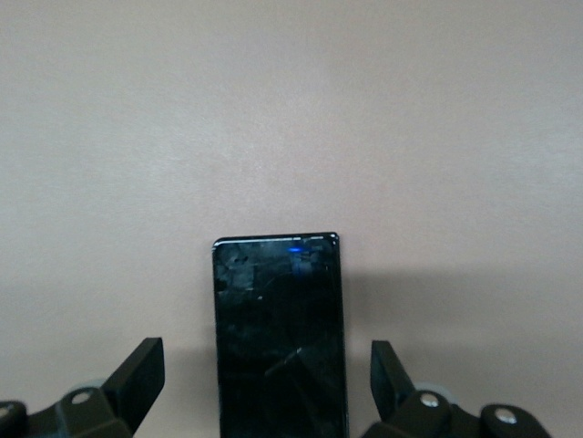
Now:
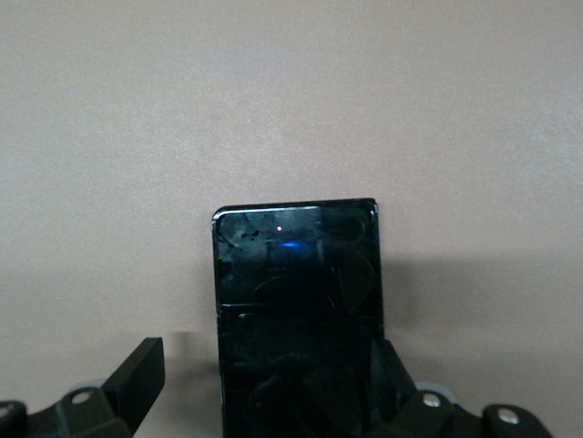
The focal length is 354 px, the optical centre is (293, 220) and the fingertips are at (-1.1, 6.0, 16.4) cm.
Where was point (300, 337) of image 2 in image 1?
[280, 338]
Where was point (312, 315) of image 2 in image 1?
[289, 321]
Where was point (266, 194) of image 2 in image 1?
[254, 227]
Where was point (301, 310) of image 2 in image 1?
[281, 317]
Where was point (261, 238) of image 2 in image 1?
[250, 262]
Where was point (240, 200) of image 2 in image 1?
[234, 232]
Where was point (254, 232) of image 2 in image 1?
[244, 257]
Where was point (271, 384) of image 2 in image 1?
[256, 375]
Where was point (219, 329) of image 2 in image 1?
[216, 333]
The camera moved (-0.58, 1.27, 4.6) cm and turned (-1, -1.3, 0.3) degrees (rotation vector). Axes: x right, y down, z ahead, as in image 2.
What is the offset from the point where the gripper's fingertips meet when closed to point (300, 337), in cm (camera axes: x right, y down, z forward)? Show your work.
In image 1: (280, 338)
Lens distortion: small, but the parallax is too slight for a reliable depth
Depth ≈ 15.1 cm
Right of the camera = (x - centre x) · depth / focal length = (300 - 293) · 15.1 / 354 = 0.3 cm
Down from the camera = (y - centre y) · depth / focal length = (337 - 220) · 15.1 / 354 = 5.0 cm
From the fingertips = (right, down, depth) - fingertips = (0.3, 5.0, 15.1) - (-1.1, 6.0, 16.4) = (1.4, -1.0, -1.3) cm
Would the fingertips close on that exact spot? maybe
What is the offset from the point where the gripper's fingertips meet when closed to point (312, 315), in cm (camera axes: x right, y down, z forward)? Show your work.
In image 1: (289, 321)
Lens distortion: small, but the parallax is too slight for a reliable depth
Depth ≈ 15.0 cm
Right of the camera = (x - centre x) · depth / focal length = (312 - 293) · 15.0 / 354 = 0.8 cm
Down from the camera = (y - centre y) · depth / focal length = (315 - 220) · 15.0 / 354 = 4.0 cm
From the fingertips = (right, down, depth) - fingertips = (0.8, 4.0, 15.0) - (-1.1, 6.0, 16.4) = (1.9, -2.0, -1.4) cm
Would the fingertips close on that exact spot? no
